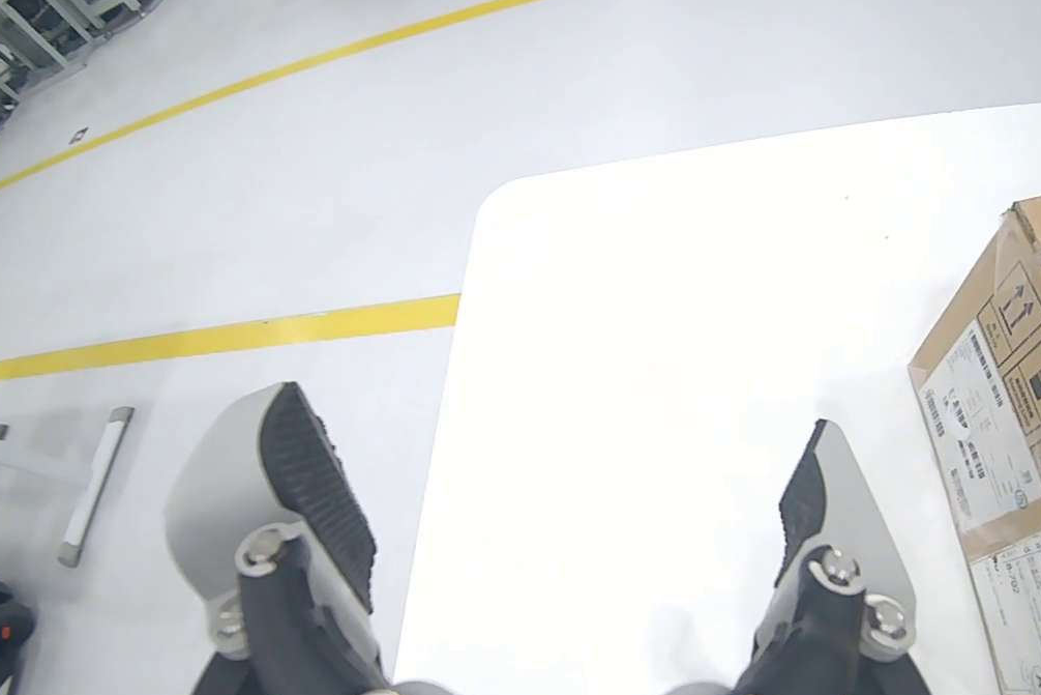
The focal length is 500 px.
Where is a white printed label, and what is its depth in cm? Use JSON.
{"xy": [988, 465], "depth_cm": 26.6}
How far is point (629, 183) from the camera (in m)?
0.506
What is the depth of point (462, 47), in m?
1.798
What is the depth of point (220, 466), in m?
0.088
